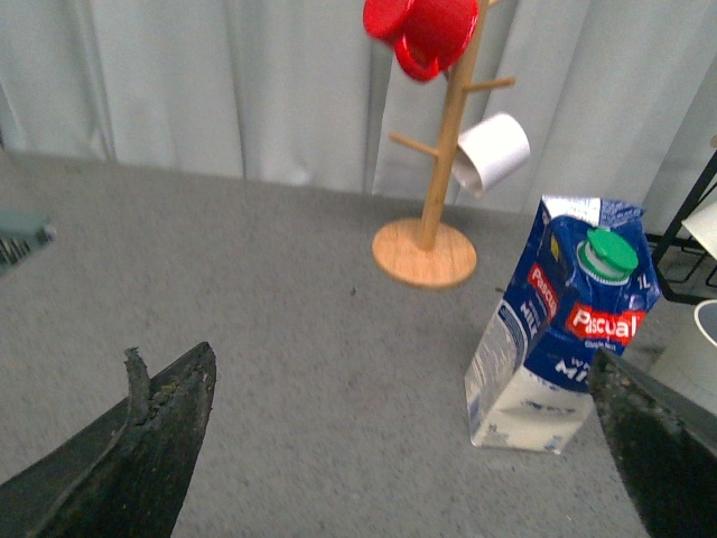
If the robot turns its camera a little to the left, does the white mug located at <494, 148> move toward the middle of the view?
no
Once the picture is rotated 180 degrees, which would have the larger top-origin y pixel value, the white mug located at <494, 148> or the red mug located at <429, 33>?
the red mug
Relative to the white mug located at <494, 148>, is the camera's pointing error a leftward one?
yes
